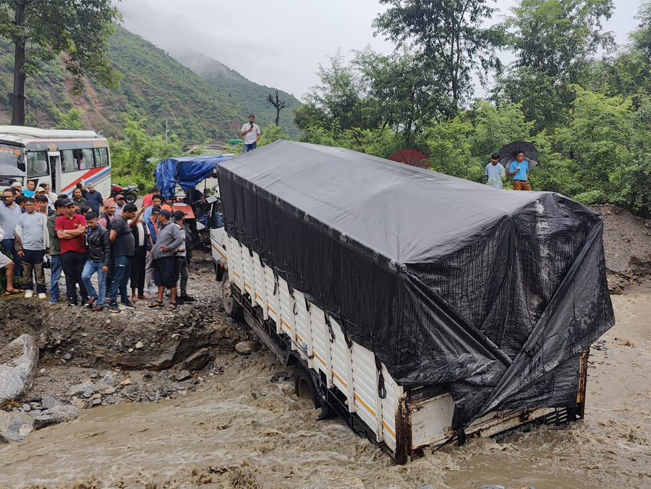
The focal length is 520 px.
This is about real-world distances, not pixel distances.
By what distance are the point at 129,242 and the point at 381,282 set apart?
4.68m

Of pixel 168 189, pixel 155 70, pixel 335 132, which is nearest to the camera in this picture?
pixel 168 189

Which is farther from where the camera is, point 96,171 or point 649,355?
point 96,171

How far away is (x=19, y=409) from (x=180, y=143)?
28808 mm

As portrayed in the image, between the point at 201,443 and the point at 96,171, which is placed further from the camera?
the point at 96,171

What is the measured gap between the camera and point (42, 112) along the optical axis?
107ft

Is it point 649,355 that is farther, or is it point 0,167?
point 0,167

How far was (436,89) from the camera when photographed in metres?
16.9

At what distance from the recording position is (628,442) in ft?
15.7

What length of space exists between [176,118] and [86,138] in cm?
2922

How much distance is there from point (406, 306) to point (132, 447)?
3462 millimetres

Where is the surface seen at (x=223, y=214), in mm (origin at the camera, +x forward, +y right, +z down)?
(8286, -1657, -480)

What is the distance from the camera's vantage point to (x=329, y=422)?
5.40 m

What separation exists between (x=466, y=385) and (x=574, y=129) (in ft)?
39.4

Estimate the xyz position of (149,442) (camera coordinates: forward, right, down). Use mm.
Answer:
(5394, -1865, 2097)

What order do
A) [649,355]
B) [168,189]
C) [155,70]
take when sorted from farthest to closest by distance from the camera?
[155,70] > [168,189] > [649,355]

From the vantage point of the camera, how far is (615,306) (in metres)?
9.39

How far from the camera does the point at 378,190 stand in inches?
193

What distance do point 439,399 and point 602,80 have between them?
1828cm

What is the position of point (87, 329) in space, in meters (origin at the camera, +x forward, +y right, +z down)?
(7.23, -3.40, 1.22)

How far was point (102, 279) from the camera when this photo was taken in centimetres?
738

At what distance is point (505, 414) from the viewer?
4484mm

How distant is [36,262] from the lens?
7.44 meters
